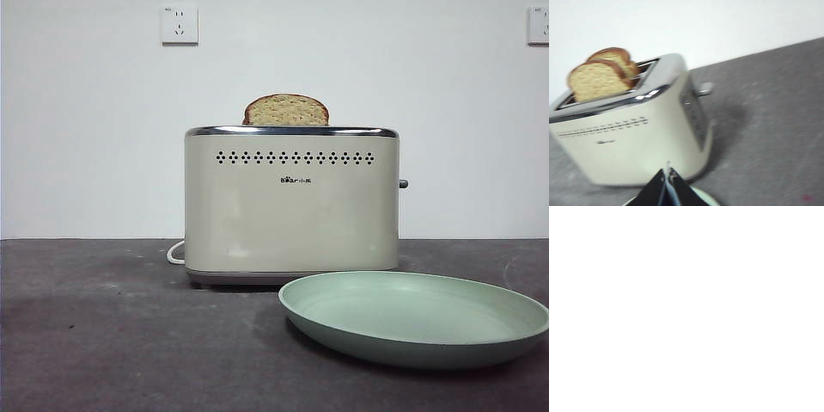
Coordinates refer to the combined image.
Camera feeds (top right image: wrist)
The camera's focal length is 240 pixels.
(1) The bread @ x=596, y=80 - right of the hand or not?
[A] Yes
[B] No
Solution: [B]
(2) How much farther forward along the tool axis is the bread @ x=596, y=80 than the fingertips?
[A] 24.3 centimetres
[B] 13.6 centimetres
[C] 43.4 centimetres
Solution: [A]
